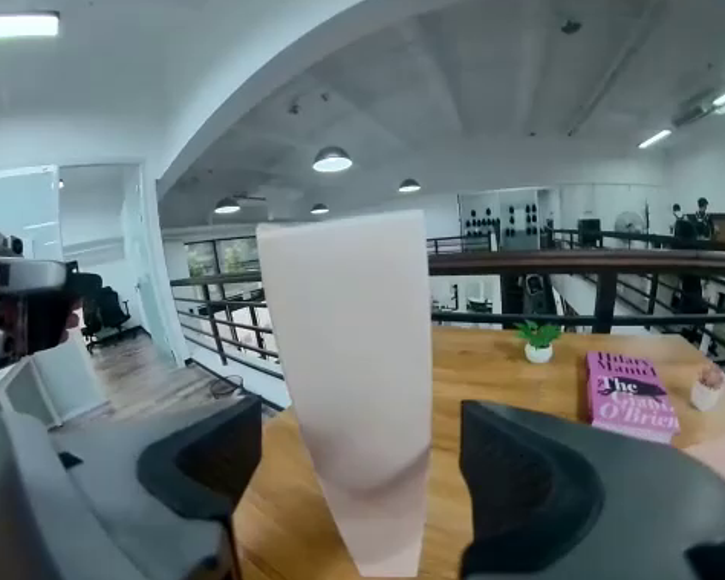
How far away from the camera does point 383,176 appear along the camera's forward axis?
20.636ft

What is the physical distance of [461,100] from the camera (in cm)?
329.0

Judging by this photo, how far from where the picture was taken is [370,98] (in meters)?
3.131

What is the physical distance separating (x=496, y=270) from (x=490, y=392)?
446 millimetres

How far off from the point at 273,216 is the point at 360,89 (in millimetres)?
3221

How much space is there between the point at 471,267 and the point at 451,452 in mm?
599

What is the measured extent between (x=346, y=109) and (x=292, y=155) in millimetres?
1826

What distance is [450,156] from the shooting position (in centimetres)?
527.7

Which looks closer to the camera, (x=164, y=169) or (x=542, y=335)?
(x=542, y=335)

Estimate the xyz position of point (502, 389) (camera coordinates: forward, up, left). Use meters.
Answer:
(0.398, -0.197, -0.277)

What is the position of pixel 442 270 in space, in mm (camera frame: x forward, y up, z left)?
(794, 70, -285)

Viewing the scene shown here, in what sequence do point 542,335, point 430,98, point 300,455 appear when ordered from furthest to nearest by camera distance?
point 430,98
point 542,335
point 300,455

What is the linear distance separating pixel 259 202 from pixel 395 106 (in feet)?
11.455

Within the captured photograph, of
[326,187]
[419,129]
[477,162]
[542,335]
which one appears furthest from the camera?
[326,187]

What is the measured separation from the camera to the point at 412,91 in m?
3.024

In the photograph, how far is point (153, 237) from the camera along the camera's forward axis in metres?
1.883

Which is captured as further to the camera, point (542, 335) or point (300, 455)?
point (542, 335)

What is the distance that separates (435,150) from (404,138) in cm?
111.5

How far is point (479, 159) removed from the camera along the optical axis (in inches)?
198.04

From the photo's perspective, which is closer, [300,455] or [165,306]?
[300,455]

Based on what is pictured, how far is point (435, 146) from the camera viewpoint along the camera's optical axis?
5.261 metres

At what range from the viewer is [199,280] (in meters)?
1.810

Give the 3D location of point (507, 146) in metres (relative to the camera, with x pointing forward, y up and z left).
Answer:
(4.566, 3.492, -3.539)
